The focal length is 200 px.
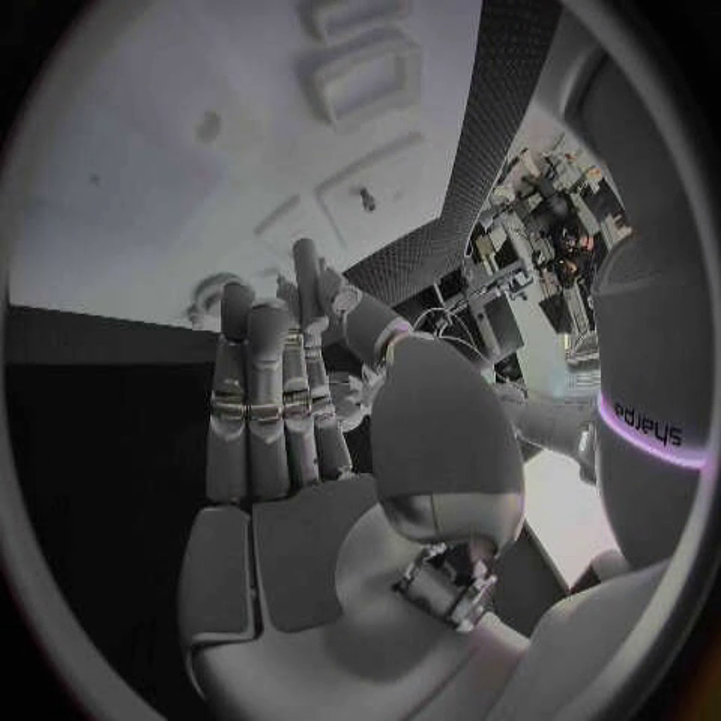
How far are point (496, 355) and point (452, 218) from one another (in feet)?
3.69

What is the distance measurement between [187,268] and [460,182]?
35.4 cm

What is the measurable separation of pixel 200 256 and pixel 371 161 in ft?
0.58

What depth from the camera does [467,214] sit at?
0.32 meters

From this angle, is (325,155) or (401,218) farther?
(401,218)

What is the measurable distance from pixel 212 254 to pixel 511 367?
13.662 feet

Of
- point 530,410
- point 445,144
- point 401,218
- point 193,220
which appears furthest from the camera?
point 530,410

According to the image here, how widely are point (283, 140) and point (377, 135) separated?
0.257 ft

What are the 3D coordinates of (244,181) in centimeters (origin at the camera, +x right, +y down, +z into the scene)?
(-8.5, -10.9, 11.7)

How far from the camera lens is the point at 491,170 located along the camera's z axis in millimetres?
216

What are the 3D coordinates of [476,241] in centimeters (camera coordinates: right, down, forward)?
(80.7, -62.9, 111.2)

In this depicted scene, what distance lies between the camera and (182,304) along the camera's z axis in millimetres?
181

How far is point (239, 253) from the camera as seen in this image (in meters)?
0.18

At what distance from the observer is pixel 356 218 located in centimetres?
22.0

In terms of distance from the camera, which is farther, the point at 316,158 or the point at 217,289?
the point at 217,289

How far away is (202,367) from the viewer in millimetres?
350

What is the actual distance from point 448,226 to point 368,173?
248 mm

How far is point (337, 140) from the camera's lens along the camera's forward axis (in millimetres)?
123

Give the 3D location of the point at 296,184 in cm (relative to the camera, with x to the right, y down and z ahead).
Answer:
(-5.1, -12.1, 14.5)

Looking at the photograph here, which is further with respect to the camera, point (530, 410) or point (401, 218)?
point (530, 410)

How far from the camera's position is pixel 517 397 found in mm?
397

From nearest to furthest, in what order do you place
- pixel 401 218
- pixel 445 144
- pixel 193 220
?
pixel 193 220 < pixel 445 144 < pixel 401 218

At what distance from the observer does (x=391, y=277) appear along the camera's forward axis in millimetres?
457
